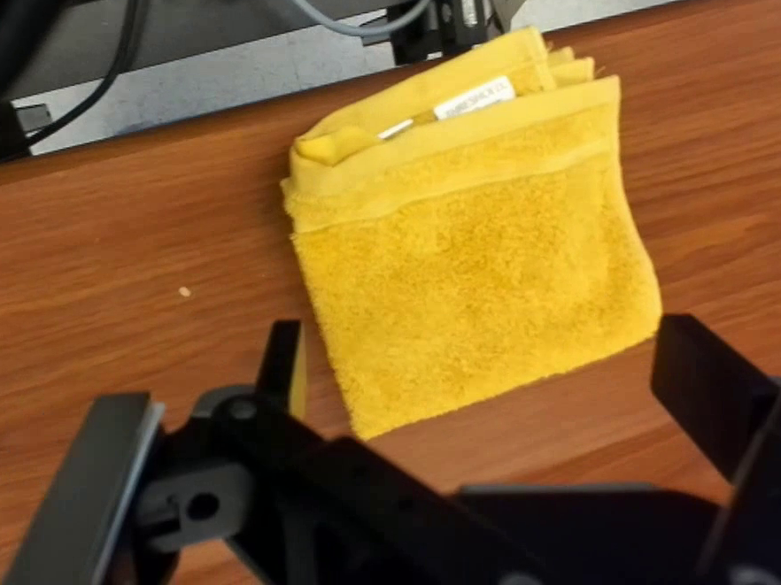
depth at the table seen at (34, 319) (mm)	318
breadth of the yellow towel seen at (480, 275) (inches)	7
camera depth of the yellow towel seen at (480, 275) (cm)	35
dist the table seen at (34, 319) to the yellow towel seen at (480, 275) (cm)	23
